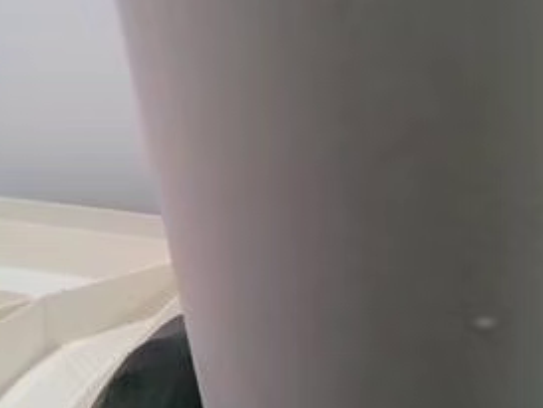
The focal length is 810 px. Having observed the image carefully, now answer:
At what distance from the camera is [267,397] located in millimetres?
56

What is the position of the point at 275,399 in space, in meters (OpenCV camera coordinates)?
(0.000, 0.014, 0.056)

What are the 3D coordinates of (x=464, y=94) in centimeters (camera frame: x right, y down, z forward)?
(1.3, -0.7, 5.3)

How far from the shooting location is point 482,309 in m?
0.051

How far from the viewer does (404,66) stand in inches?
2.06

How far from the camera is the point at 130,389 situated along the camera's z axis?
6.7 centimetres

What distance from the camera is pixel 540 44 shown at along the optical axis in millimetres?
52

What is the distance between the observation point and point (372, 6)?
5.1cm

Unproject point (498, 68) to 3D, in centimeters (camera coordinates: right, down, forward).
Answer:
(1.5, -0.9, 5.2)

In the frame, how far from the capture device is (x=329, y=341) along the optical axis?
0.053 m

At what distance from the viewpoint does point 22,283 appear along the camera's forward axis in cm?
52.8

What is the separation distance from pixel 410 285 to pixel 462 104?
1.2 cm

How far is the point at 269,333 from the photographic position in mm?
54
